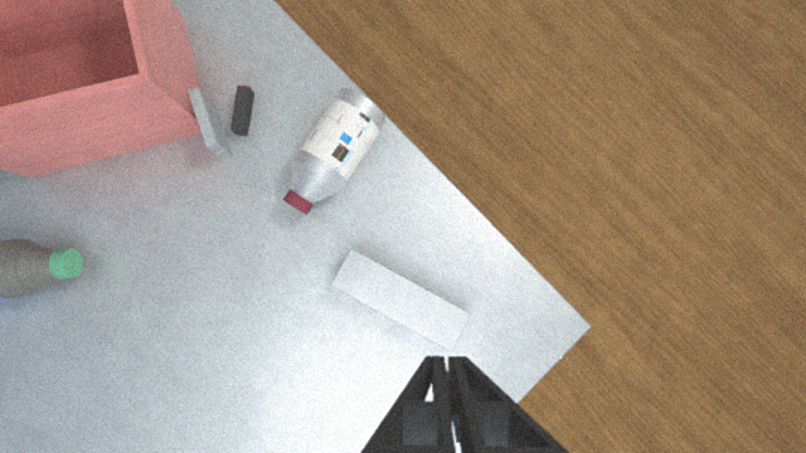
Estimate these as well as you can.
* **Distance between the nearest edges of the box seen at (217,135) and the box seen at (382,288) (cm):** 17 centimeters
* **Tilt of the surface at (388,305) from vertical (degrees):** 90°
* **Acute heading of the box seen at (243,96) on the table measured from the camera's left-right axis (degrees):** 84°
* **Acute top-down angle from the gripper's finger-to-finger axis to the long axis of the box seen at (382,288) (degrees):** 28°
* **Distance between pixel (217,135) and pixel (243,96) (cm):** 6 centimeters
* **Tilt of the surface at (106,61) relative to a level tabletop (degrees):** 0°
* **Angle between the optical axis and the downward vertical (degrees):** 7°
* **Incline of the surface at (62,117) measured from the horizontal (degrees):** 90°
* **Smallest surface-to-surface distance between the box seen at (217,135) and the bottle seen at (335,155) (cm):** 7 centimeters
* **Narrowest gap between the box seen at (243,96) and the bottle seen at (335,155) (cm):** 7 centimeters
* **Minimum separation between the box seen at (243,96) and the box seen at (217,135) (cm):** 1 centimeter
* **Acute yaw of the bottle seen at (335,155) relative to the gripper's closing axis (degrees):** 58°
